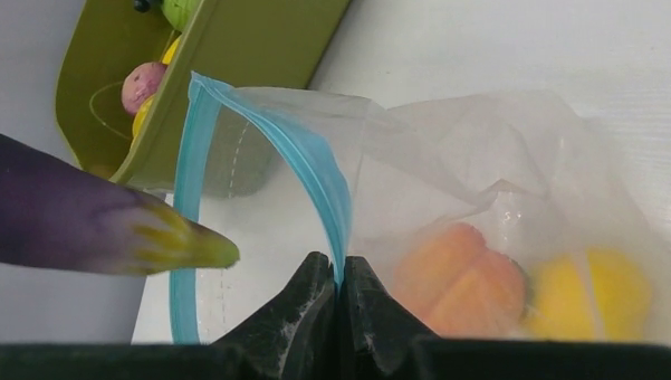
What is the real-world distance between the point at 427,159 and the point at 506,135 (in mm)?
62

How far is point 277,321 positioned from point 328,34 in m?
0.454

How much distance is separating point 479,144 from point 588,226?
10.1 centimetres

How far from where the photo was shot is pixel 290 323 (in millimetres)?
90

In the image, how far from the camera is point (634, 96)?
316 mm

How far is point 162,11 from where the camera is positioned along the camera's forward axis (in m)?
0.583

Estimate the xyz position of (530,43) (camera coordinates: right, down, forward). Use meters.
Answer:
(0.152, -0.114, 0.374)

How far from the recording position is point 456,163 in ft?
1.232

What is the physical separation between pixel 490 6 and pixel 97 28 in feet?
1.533

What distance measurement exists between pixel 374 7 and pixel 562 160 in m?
0.259

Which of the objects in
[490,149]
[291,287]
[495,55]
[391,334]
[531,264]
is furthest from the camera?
[495,55]

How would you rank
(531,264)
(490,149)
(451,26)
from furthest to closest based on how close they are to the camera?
(451,26)
(490,149)
(531,264)

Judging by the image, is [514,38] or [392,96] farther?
[392,96]

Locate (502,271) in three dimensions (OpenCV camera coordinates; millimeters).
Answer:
(113, 54, 319)

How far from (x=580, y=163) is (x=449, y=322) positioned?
14.3cm

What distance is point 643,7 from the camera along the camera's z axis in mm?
324

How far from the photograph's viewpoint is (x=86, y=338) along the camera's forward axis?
706 mm

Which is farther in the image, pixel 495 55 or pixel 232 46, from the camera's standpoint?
pixel 232 46

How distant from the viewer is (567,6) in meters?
0.360

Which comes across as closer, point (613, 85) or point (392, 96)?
point (613, 85)

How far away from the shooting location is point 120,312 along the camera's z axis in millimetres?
733

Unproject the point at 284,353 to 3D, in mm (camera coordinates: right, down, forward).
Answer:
(-8, 25, 74)

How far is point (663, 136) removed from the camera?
300mm
